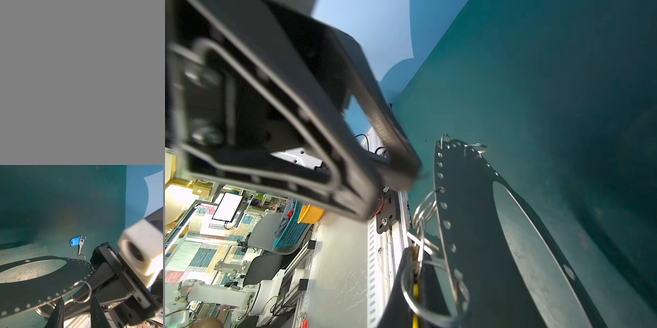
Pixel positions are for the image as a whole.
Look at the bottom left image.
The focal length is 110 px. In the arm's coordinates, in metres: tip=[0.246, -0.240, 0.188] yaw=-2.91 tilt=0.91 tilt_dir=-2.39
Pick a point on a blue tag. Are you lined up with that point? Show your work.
Blue tag: at (74, 241)
Where the gripper would land if lowered straight down: (8, 265)
Error right in the picture ≈ 0.184 m
Error up in the picture ≈ 0.028 m
Picture right, in the arm's axes = (cos(yaw), sin(yaw)) = (cos(-2.91), sin(-2.91)) = (-0.973, -0.230)
Picture up, in the arm's axes = (-sin(yaw), cos(yaw)) = (0.230, -0.973)
Move = error right × picture right + error up × picture up = 0.184 × (-0.973, -0.230) + 0.028 × (0.230, -0.973) = (-0.173, -0.070) m
Target = tip + move = (0.246, -0.240) + (-0.173, -0.070) = (0.073, -0.310) m
Distance to move = √((-0.173)² + (-0.070)²) = 0.187 m
Lined up (within 0.02 m)? 0.187 ≥ 0.02, so no
